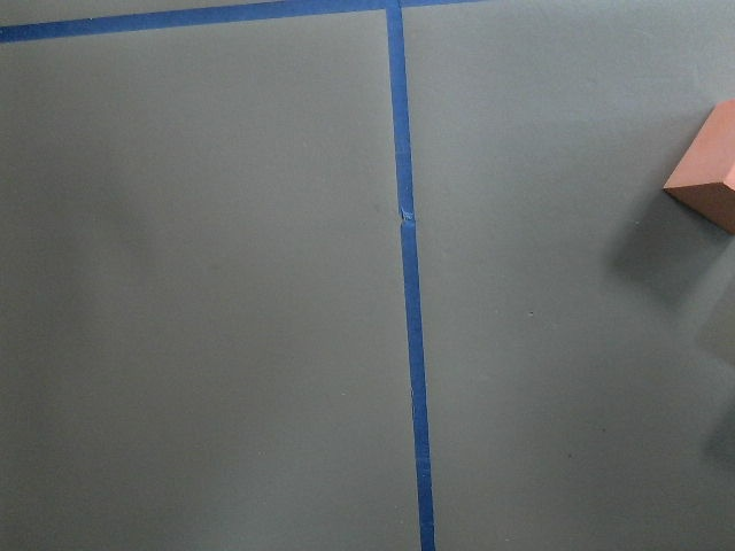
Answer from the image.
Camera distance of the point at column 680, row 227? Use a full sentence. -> From where the picture was taken, the point at column 680, row 227 is about 33.9 cm away.
